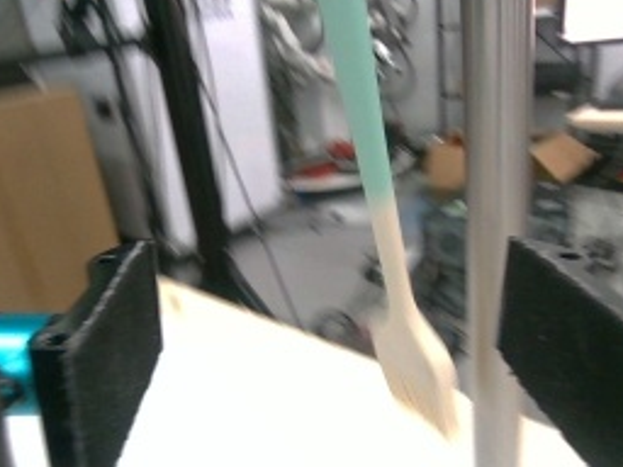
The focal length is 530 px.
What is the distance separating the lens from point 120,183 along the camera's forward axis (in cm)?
232.3

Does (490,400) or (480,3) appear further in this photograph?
(490,400)

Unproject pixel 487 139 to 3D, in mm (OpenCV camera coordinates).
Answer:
(48, -26, 150)

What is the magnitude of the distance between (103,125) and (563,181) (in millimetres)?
1950

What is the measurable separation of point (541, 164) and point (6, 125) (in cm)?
208.3

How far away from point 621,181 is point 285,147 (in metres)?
1.815

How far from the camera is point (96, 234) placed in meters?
2.084

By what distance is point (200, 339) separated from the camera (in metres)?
0.635

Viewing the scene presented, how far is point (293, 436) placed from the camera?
462 mm

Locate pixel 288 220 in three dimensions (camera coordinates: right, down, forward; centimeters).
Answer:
(-13.5, -7.2, 295.9)

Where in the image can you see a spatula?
(380, 220)

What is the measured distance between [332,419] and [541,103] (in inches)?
106.41

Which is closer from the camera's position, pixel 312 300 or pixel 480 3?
pixel 480 3

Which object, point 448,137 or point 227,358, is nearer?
point 227,358

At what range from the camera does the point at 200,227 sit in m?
1.574

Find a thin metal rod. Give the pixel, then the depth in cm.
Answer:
(492, 244), 16.0 cm

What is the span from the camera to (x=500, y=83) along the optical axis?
0.144 m

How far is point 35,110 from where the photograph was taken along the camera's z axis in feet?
6.071

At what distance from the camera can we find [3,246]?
6.020ft
